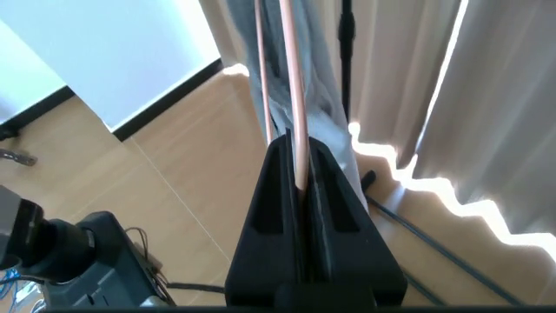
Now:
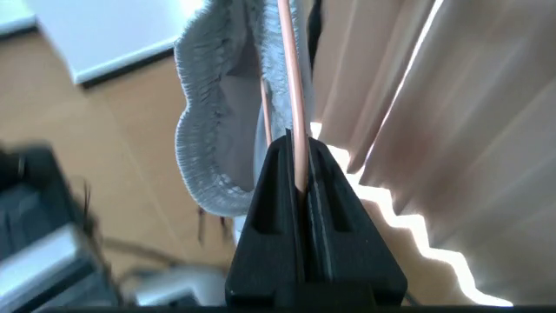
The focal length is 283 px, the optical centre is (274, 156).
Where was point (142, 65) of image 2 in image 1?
[168, 104]
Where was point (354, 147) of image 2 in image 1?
[399, 142]
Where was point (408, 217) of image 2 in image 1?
[477, 205]
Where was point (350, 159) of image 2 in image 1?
[397, 154]
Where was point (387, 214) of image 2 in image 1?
[450, 203]
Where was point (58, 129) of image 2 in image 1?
[105, 183]
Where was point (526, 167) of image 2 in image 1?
out of view
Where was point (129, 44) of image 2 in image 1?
[152, 88]
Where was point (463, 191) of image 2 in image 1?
[539, 167]
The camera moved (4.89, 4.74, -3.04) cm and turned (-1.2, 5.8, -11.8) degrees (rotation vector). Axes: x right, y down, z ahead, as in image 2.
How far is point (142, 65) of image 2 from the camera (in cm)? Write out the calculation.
In image 1: (168, 104)
Lens distortion: small
Without the rotation = (168, 104) rotated by (1.2, -5.8, 11.8) degrees = (148, 71)
Disparity in x = 148 − 142 = 6 px, too small to triangulate
Estimated depth ≈ 170.2 cm
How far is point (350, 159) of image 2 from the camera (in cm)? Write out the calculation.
In image 1: (397, 154)
Lens distortion: small
Without the rotation = (397, 154) rotated by (1.2, -5.8, 11.8) degrees = (363, 170)
Disparity in x = 363 − 350 = 13 px
Pixels from centre = 363 − 274 = 89 px
Depth = (focal length × move right − pixels from centre × move ahead) ÷ disparity = (283 × 4.89 − 89 × (-3.04)) ÷ 13 = (1383.87 − (-270.56)) ÷ 13 = 1654.43 ÷ 13 = 127.3 cm
